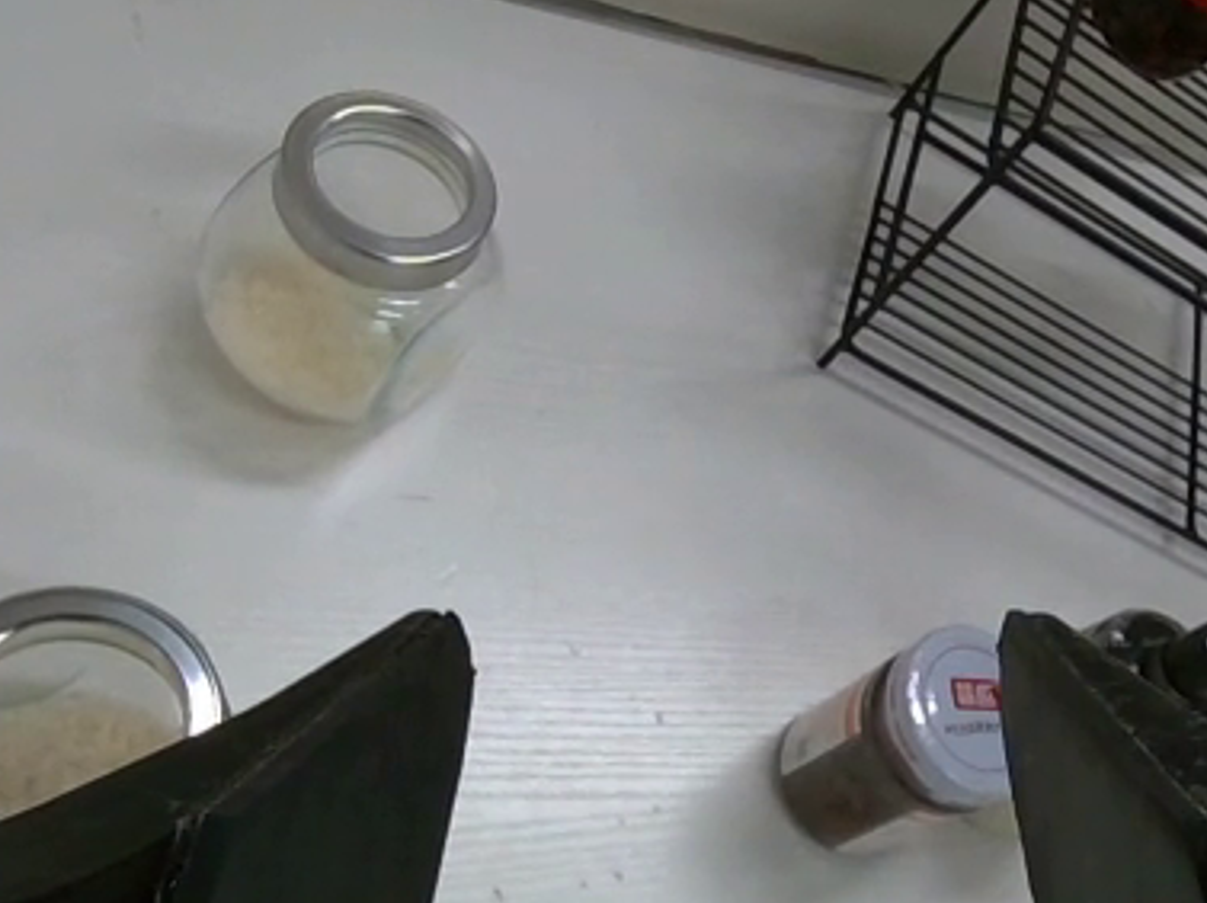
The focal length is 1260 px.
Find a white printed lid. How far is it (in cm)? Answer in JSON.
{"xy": [946, 728], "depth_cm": 41.6}
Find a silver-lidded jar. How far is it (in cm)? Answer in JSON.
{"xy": [56, 686], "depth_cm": 38.1}
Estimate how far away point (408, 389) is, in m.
0.45
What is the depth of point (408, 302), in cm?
40.8
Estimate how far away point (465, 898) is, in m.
0.41
